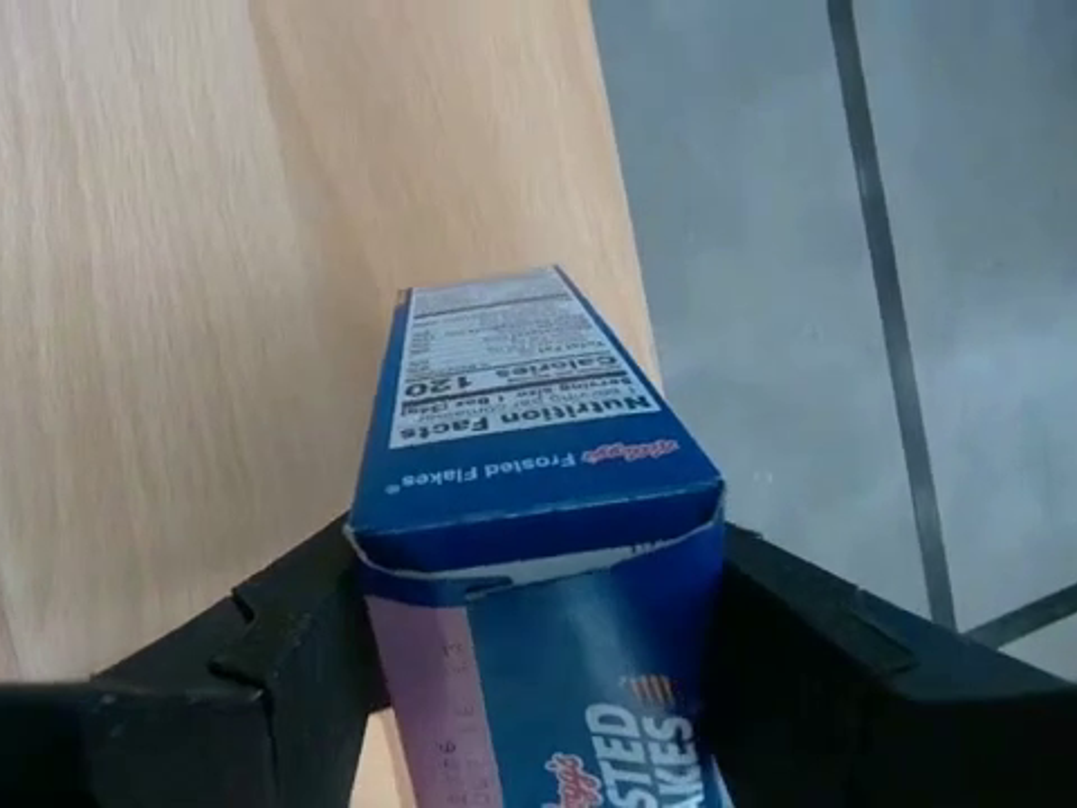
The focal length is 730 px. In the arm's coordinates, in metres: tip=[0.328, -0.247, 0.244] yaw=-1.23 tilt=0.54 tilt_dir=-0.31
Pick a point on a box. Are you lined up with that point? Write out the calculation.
Box: pixel (535, 515)
Spot straight below the gripper: (532, 526)
Error right in the image ≈ -0.013 m
Error up in the image ≈ 0.005 m
Image right, in the arm's axes = (cos(yaw), sin(yaw)) = (cos(-1.23), sin(-1.23)) = (0.334, -0.942)
Image up, in the arm's axes = (-sin(yaw), cos(yaw)) = (0.942, 0.334)
Move = error right · image right + error up · image up = -0.013 · (0.334, -0.942) + 0.005 · (0.942, 0.334) = (0.000, 0.014) m
Target = tip + move = (0.328, -0.247) + (0.000, 0.014) = (0.328, -0.233) m
Length of the move = √(0.000² + 0.014²) = 0.014 m
Lined up (within 0.02 m)? 0.014 < 0.02, so yes
